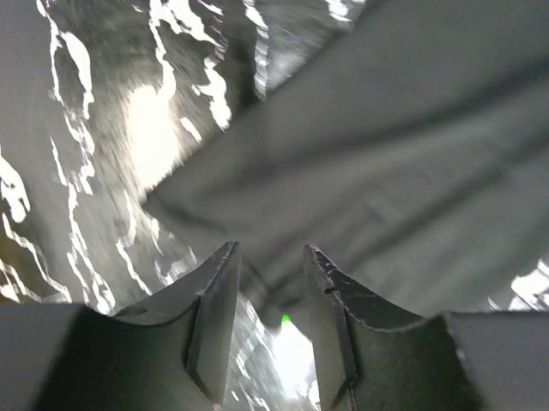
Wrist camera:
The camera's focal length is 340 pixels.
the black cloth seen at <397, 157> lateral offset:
right 3in
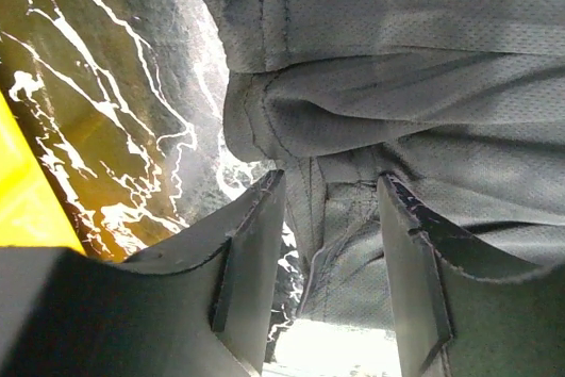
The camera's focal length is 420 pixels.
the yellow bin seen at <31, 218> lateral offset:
left 5in
